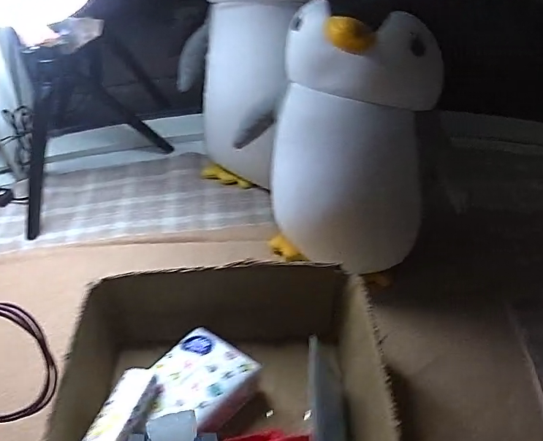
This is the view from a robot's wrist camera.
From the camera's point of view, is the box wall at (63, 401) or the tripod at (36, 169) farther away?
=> The tripod.
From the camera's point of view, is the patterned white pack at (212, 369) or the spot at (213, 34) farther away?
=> The spot at (213, 34).
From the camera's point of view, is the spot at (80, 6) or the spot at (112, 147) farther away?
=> The spot at (112, 147).
